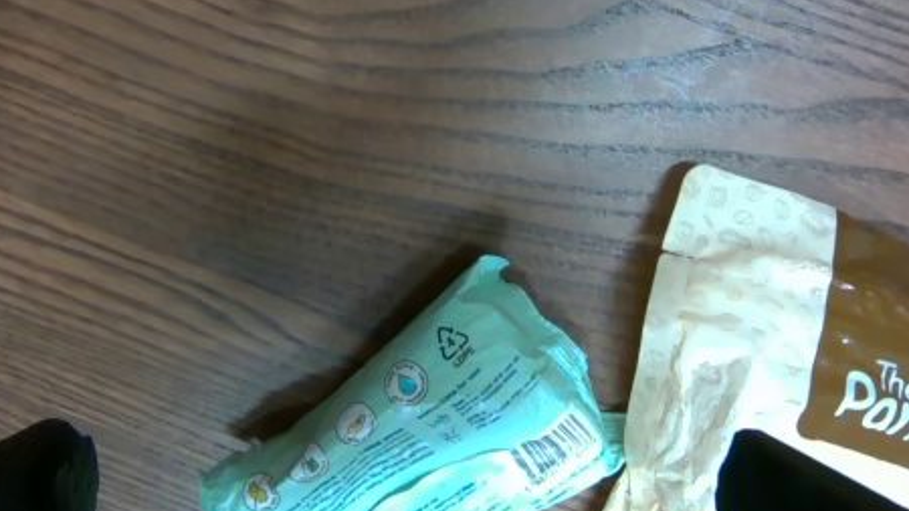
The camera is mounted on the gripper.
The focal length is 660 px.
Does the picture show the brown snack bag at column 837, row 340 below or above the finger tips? In the picture, the brown snack bag at column 837, row 340 is above the finger tips.
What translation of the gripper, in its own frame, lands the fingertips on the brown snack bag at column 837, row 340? Move 4.6 inches right, 1.2 inches down and 2.8 inches forward.
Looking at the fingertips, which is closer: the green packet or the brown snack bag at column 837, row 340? My pick is the green packet.
